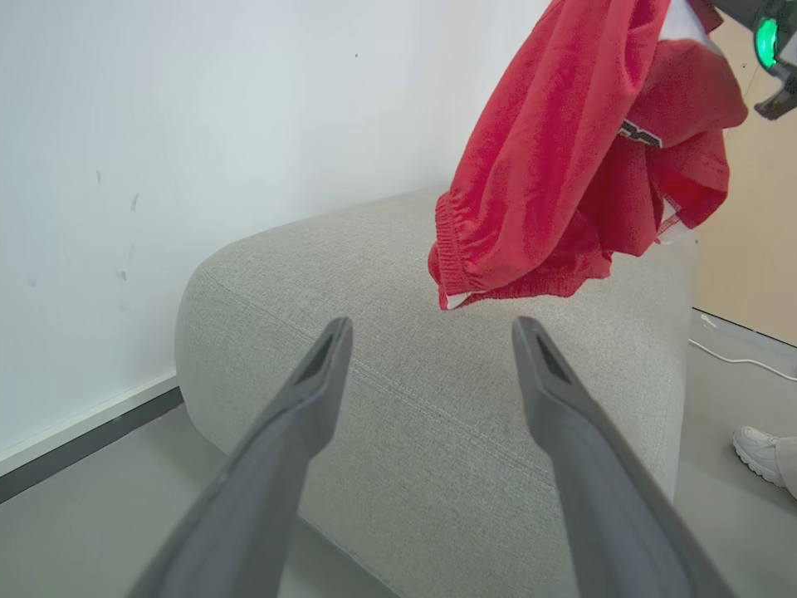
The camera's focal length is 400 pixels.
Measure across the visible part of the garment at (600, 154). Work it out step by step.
Actual span ≈ 15.0 cm
Edge pixels: (464, 154), (724, 154)
Span in the image = 724 - 464 = 260 px
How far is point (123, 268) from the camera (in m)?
0.505
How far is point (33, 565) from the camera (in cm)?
42.4
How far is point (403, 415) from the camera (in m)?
0.342
